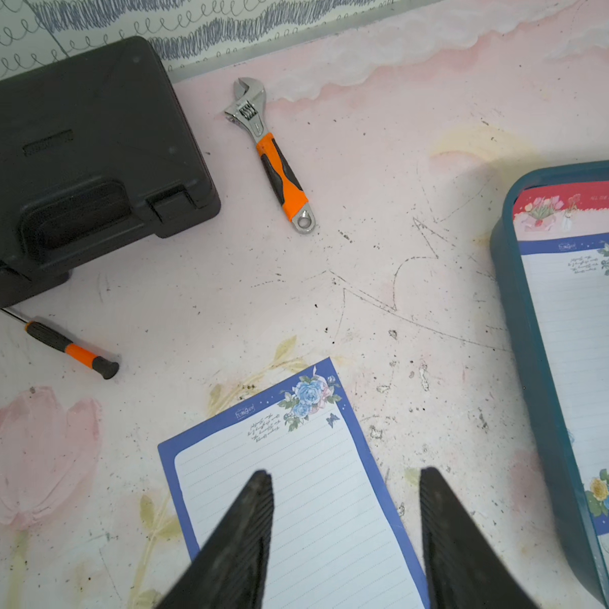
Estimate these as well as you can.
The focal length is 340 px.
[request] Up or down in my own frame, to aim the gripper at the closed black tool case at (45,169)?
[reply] Up.
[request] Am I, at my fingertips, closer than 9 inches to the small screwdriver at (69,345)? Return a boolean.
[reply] False
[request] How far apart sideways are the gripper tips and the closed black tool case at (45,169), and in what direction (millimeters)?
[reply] 266 millimeters to the left.
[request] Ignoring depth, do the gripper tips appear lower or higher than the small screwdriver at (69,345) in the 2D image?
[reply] Lower.
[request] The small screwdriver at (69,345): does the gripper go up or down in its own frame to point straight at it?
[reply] Down.
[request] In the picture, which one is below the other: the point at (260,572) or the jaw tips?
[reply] The point at (260,572).
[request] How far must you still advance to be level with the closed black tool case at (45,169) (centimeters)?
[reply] 25.5 centimeters.
